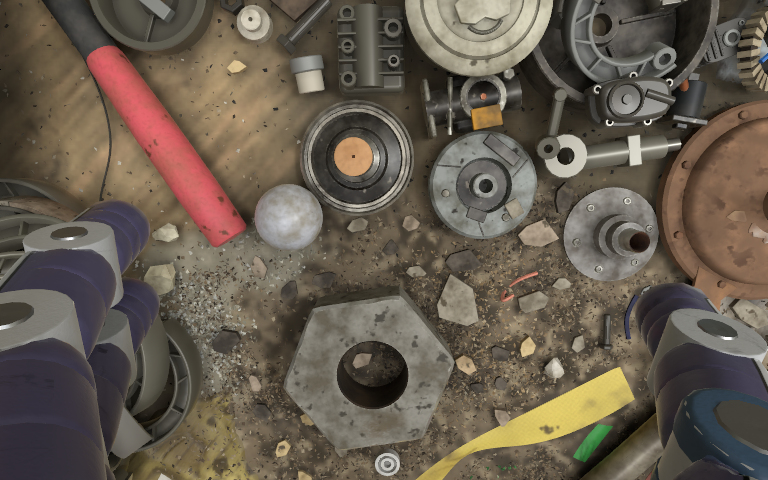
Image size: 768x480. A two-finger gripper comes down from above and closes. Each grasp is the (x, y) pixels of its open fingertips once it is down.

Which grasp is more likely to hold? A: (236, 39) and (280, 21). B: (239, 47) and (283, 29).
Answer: A

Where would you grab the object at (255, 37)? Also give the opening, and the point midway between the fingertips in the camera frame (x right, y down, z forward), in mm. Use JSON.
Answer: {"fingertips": [[236, 45], [277, 6]], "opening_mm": 52, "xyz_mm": [-118, -197, 426]}

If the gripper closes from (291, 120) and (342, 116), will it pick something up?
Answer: No

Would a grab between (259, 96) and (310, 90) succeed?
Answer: No

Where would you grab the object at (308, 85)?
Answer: [[284, 82], [337, 74]]

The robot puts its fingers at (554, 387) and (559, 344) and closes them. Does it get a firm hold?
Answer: Yes

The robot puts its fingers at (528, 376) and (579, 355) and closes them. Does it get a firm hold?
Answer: No

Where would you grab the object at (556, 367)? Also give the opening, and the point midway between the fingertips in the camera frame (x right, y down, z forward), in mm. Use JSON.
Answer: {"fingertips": [[549, 339], [558, 391]], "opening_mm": 56, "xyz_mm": [173, 128, 471]}

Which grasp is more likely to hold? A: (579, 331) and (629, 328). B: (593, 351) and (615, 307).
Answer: A

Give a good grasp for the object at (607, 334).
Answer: [[591, 330], [618, 329]]

